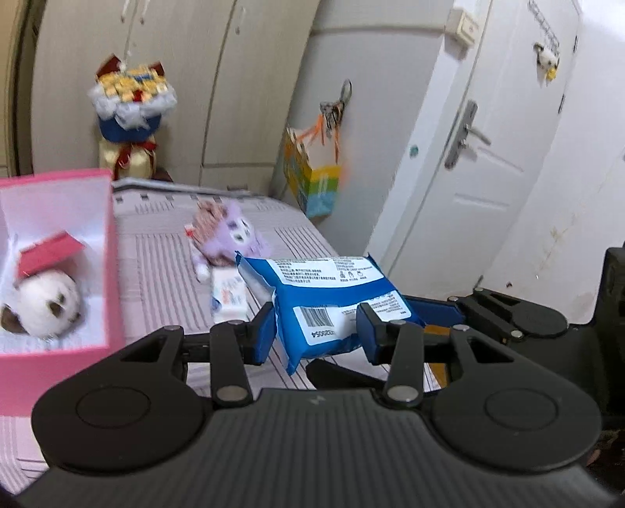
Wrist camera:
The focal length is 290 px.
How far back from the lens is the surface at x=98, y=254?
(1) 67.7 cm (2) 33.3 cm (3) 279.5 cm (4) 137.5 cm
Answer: 2
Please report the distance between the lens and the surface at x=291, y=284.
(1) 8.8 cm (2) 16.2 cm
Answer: 2
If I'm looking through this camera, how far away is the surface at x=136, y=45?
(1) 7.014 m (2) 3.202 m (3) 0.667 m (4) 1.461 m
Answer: 3
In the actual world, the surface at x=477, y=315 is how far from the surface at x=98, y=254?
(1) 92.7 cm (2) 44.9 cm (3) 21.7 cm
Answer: 2
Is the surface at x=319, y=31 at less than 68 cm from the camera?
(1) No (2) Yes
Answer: 1
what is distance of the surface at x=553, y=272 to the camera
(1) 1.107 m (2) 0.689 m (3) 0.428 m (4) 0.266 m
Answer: 1
